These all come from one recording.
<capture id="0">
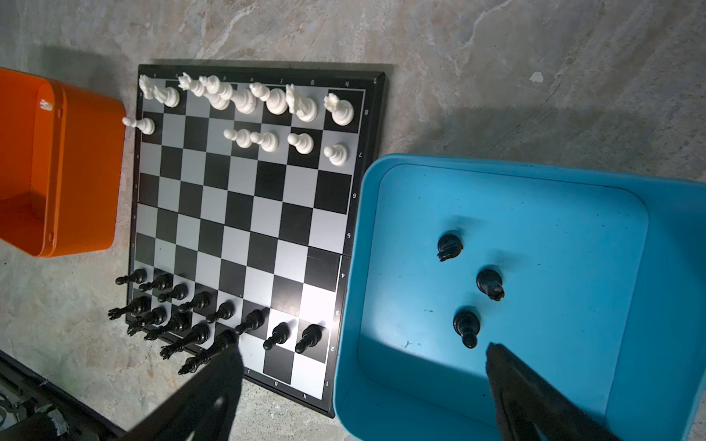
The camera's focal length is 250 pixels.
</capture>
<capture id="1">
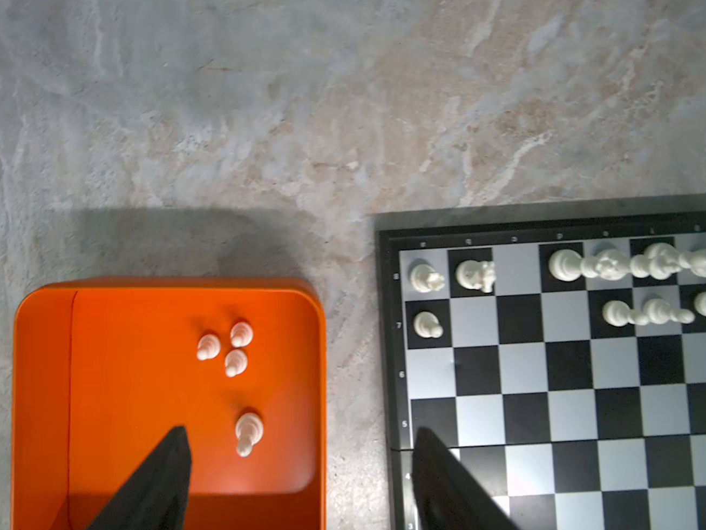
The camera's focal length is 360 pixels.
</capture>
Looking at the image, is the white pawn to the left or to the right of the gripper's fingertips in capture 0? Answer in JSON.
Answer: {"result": "left"}
